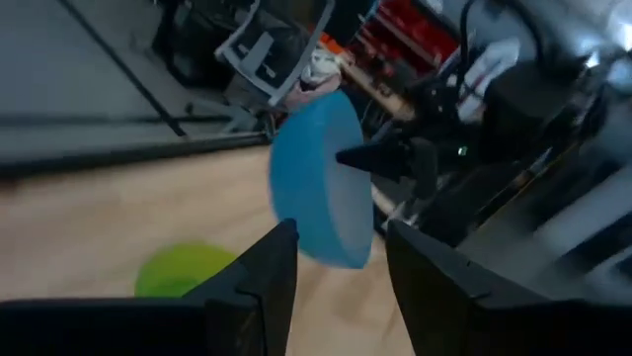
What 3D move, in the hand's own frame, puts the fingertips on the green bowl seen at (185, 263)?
14.8 cm to the left, 13.5 cm down, 18.1 cm forward
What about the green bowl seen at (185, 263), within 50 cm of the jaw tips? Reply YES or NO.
YES
